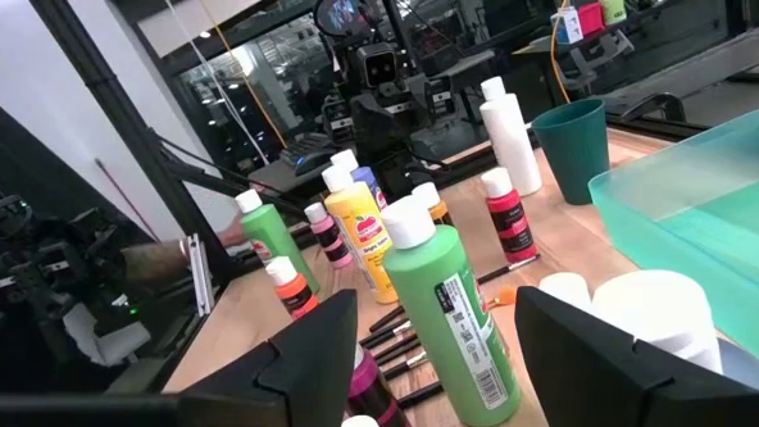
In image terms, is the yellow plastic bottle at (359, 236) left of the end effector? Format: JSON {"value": true}
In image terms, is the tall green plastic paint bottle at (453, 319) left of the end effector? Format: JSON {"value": false}
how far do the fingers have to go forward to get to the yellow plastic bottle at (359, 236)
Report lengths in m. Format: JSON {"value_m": 0.314}
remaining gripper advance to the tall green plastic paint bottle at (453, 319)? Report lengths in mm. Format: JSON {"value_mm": 113}
